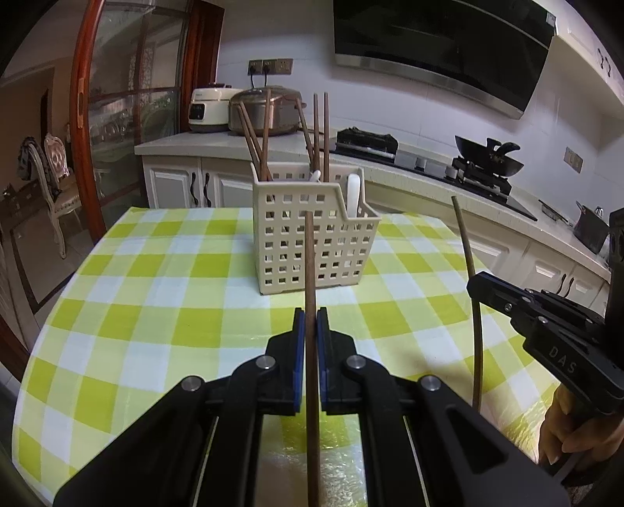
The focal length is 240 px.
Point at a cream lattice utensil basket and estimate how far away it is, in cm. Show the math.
Position in the image: (343, 240)
Edges: (253, 229), (378, 223)
Size in the image = sqrt((378 - 253)^2 + (229 - 223)^2) = 125 px
Actual size ≈ 14.4 cm
Distance from the camera = focal length * actual size / size in the image = 240 * 14.4 / 125 = 27.6 cm
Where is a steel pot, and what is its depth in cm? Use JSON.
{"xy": [282, 113], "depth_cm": 82.7}
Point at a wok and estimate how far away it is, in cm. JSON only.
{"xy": [490, 159], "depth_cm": 59.0}
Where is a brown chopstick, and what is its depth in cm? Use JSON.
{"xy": [326, 173], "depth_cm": 28.1}
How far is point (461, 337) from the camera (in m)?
0.27
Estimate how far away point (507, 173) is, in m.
0.61
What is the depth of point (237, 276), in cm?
32.5
